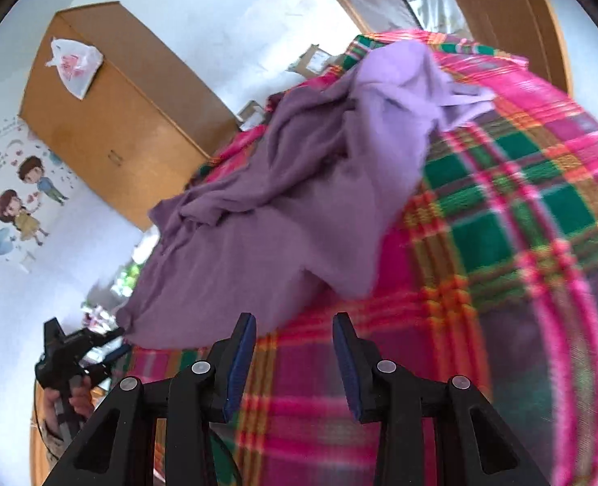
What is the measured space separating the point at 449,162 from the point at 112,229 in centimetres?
175.5

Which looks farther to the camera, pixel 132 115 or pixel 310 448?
pixel 132 115

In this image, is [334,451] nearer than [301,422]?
Yes

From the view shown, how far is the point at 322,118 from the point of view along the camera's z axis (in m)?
0.241

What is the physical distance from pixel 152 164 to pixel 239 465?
4.419 feet

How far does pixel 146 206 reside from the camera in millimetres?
1327

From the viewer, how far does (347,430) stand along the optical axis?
0.346ft

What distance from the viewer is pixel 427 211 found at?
0.526 feet

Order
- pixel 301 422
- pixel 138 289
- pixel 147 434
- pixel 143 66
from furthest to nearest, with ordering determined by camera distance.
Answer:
pixel 143 66 > pixel 138 289 > pixel 301 422 > pixel 147 434

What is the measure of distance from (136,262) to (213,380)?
1.150 m

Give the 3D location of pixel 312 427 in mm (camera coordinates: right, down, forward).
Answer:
(8, 107, 117)

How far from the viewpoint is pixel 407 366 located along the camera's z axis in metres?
0.111

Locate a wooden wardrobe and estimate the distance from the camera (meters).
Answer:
(123, 117), 0.885 meters

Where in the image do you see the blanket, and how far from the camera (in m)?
(501, 227), 0.117 m

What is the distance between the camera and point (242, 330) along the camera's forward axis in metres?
0.099

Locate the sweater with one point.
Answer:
[266, 202]

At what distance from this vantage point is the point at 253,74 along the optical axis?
4.146ft

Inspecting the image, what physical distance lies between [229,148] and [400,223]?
548 mm

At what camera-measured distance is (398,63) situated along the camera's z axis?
0.206 meters

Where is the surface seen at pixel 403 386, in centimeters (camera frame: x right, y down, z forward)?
(3.3, 4.5, 6.5)
